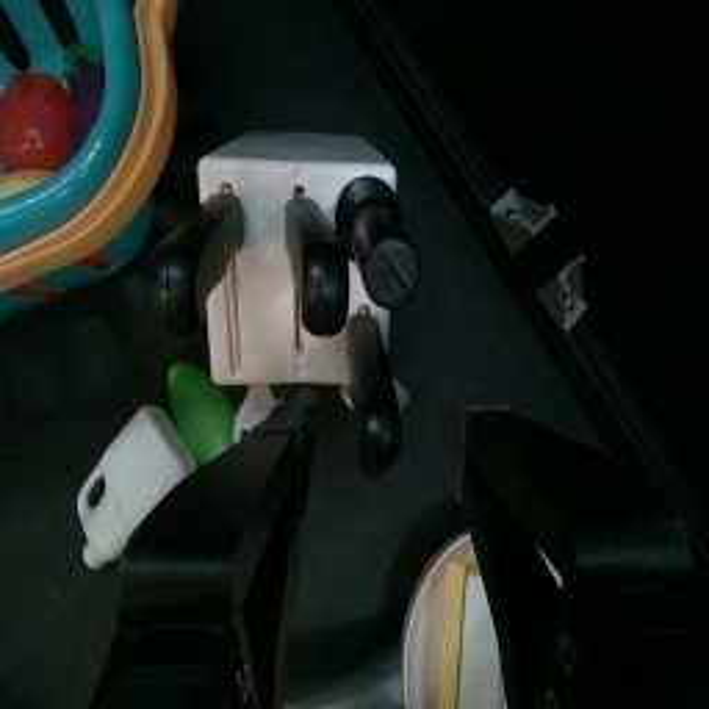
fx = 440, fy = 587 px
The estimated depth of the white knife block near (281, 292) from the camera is 6 inches.
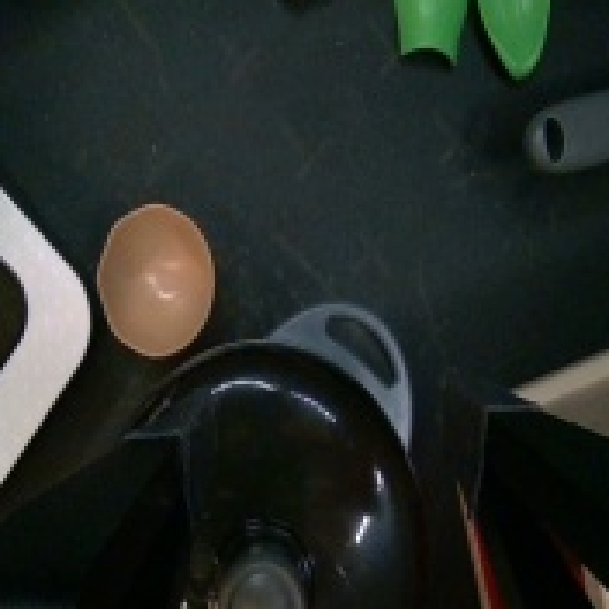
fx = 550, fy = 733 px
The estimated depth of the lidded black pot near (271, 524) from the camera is 7 inches.
